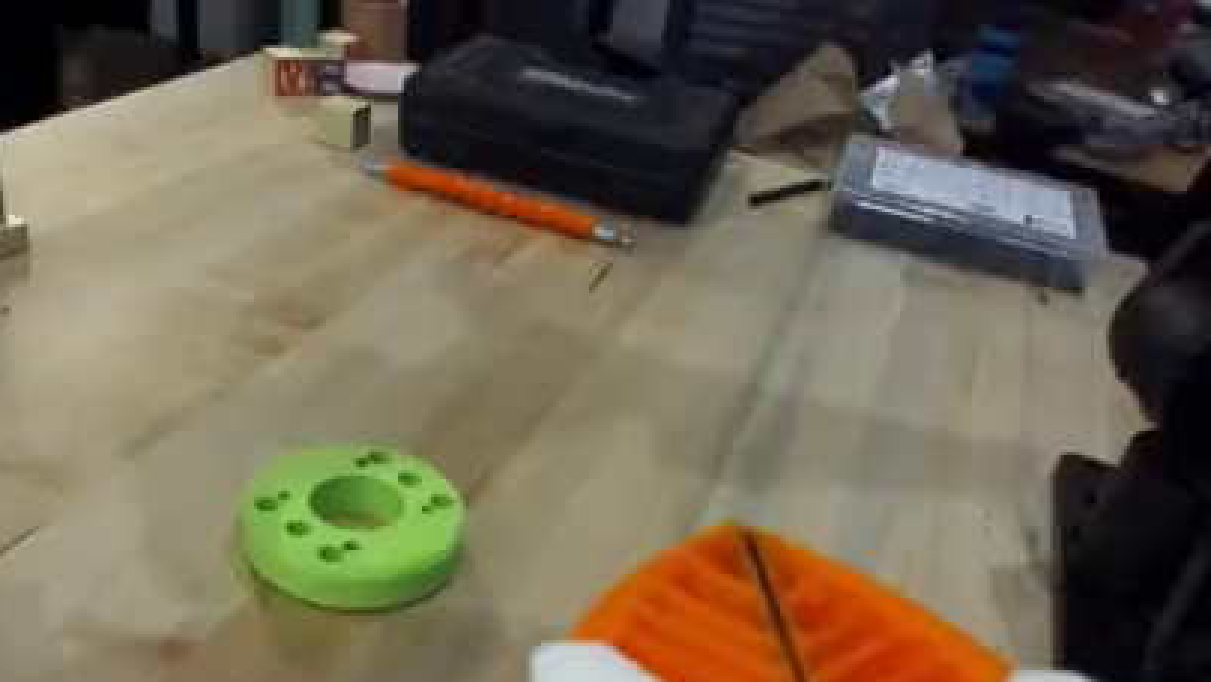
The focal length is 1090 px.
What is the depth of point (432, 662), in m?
0.394
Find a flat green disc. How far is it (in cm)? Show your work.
Position in the image: (351, 527)
Endpoints: (237, 527), (464, 527)
Size in the image = 464 - 237 = 227 px
Physical size ≈ 8.7 cm
Depth = focal length × physical size / size in the image = 1090 × 8.7 / 227 = 41.8 cm
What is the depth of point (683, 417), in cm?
56.2
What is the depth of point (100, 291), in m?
0.584
